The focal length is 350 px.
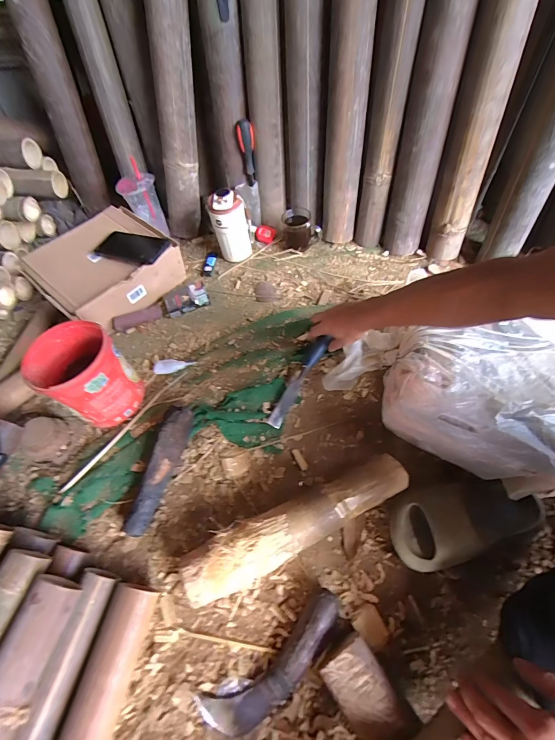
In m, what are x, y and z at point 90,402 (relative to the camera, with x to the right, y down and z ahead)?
(-0.318, 0.056, 0.593)

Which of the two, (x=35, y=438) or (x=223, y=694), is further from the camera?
(x=35, y=438)

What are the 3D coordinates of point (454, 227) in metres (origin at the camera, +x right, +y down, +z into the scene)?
(0.389, -0.313, 0.767)

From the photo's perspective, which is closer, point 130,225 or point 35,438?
point 35,438

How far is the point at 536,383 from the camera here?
54.9 centimetres

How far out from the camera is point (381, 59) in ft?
2.023

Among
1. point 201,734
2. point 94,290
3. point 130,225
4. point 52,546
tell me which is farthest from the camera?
point 130,225

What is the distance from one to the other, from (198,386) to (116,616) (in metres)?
0.375

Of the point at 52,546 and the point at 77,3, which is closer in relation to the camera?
the point at 52,546

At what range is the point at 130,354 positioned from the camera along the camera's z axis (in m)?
0.752

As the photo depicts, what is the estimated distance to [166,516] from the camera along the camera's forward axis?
0.585 metres

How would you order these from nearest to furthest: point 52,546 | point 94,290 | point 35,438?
point 52,546 → point 35,438 → point 94,290

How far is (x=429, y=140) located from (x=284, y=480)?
68.8 centimetres

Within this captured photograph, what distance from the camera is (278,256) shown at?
2.851 feet

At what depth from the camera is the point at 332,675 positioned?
433 mm

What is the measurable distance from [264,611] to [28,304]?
0.826 m

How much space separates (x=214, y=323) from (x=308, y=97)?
1.597 ft

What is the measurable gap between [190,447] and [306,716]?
407mm

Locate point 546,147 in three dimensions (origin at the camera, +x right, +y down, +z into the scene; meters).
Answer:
(0.464, -0.383, 0.602)

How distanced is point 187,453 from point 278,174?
0.653 m

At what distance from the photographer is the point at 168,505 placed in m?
0.595

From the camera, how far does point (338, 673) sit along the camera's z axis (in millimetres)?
430

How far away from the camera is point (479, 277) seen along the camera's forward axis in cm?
37.7
